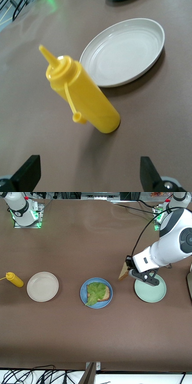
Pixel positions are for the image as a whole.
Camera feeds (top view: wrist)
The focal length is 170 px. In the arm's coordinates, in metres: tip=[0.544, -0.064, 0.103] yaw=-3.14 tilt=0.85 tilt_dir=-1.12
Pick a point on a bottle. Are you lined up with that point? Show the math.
Bottle: at (83, 96)
Going straight down, the gripper lands at: (128, 179)
Gap right in the picture: about -0.016 m
Gap up in the picture: about 0.082 m
Picture right, in the arm's axes = (cos(yaw), sin(yaw)) = (cos(-3.14), sin(-3.14)) = (-1.000, -0.002)
Picture up, in the arm's axes = (-sin(yaw), cos(yaw)) = (0.002, -1.000)
Move = gap right * picture right + gap up * picture up = -0.016 * (-1.000, -0.002) + 0.082 * (0.002, -1.000) = (0.016, -0.082) m
Target = tip + move = (0.544, -0.064) + (0.016, -0.082) = (0.560, -0.146) m
Distance to move = sqrt(0.016^2 + (-0.082)^2) = 0.084 m
Lined up (within 0.02 m)? 0.084 >= 0.02, so no
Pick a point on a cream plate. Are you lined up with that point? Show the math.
Cream plate: at (123, 52)
Going straight down, the gripper lands at: (128, 179)
Gap right in the picture: about 0.015 m, ignoring height (the point only appears left of the landing spot because of the viewpoint)
Gap up in the picture: about 0.265 m
Picture right, in the arm's axes = (cos(yaw), sin(yaw)) = (cos(-3.14), sin(-3.14)) = (-1.000, -0.002)
Picture up, in the arm's axes = (-sin(yaw), cos(yaw)) = (0.002, -1.000)
Move = gap right * picture right + gap up * picture up = 0.015 * (-1.000, -0.002) + 0.265 * (0.002, -1.000) = (-0.014, -0.265) m
Target = tip + move = (0.544, -0.064) + (-0.014, -0.265) = (0.530, -0.329) m
Distance to move = sqrt((-0.014)^2 + (-0.265)^2) = 0.265 m
Lined up (within 0.02 m)? 0.265 >= 0.02, so no
